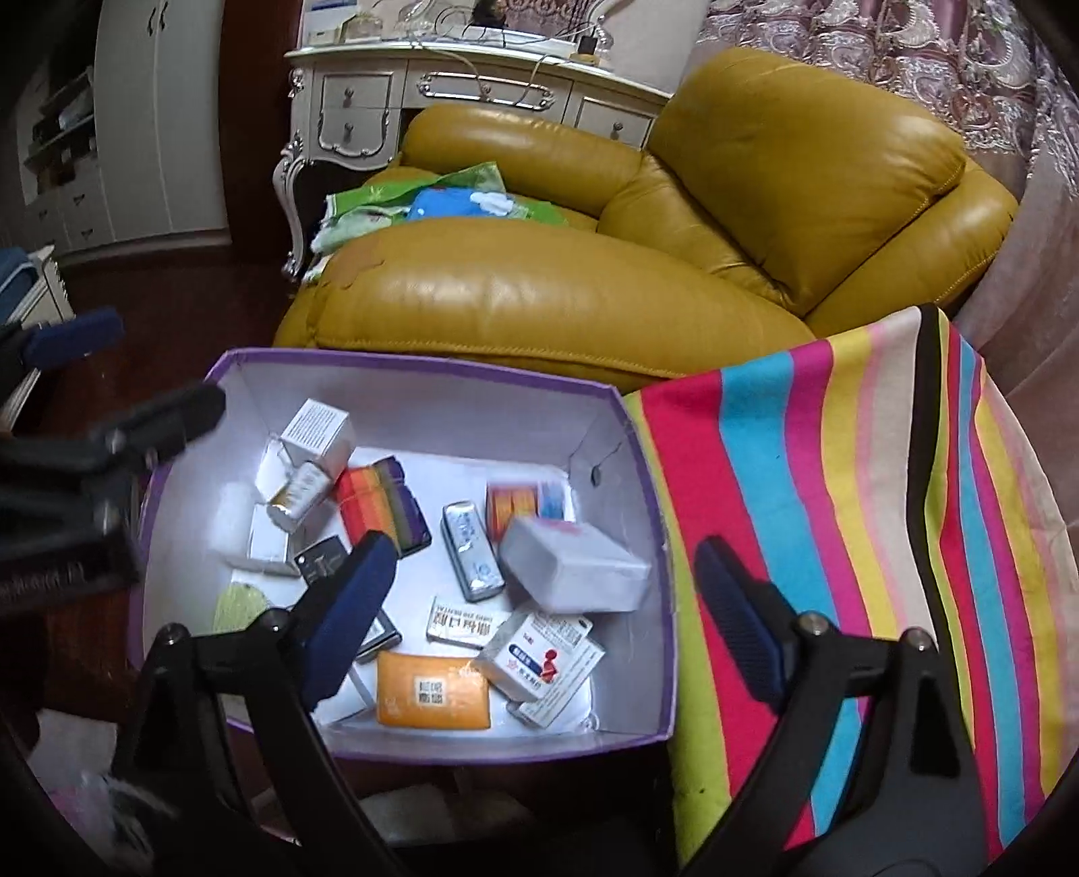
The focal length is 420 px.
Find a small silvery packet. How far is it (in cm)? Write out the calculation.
Position in the image: (473, 550)
Opposite edges: (451, 558), (491, 543)
Size in pixels = √((491 - 451)² + (558 - 543)²) = 43 px
Actual size ≈ 3.2 cm
Distance = focal length × actual size / size in pixels = 420 × 3.2 / 43 = 31.3 cm
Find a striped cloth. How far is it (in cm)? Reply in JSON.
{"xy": [843, 506], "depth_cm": 29.4}
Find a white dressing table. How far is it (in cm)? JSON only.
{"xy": [473, 88], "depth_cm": 86.0}
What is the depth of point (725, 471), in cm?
28.8
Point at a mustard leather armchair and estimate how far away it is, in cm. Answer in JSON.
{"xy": [607, 284], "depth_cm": 32.1}
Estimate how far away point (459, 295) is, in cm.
27.8
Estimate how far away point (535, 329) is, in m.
0.294
